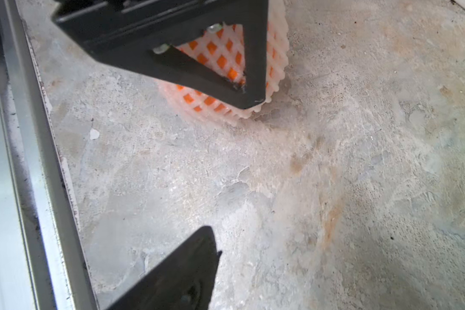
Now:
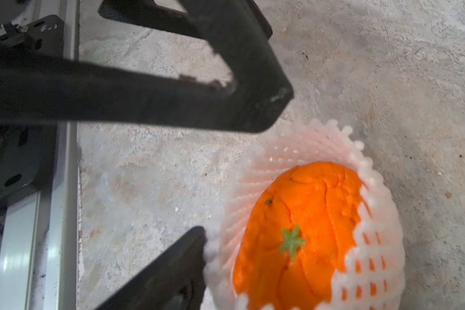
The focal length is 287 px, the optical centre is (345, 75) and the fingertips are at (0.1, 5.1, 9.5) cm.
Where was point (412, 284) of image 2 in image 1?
[312, 98]
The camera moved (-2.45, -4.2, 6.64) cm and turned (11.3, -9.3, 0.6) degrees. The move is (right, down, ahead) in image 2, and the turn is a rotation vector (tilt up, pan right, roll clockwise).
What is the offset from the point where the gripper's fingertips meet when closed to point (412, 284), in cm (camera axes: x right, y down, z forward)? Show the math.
Same point in image 1: (312, 98)
Lens distortion: small, but non-square pixels can throw off triangulation
Depth by eye ≈ 15.0 cm
Right of the camera ≈ 3.5 cm
Down from the camera ≈ 10.2 cm
From the fingertips = (right, down, depth) - fingertips = (3.5, 10.2, 15.0) - (0.1, 5.1, 9.5) = (3.4, 5.1, 5.5) cm
Between the fingers? no
